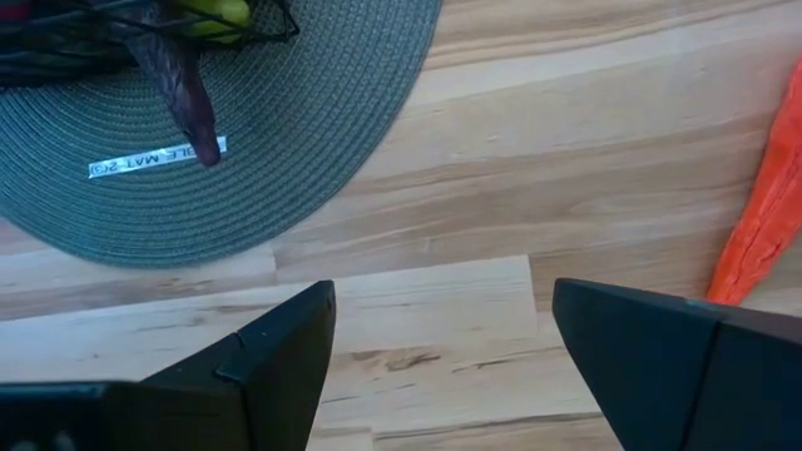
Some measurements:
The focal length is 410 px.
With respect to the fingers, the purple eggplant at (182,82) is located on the left.
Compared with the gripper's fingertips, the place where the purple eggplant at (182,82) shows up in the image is higher.
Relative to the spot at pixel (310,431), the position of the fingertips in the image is higher.
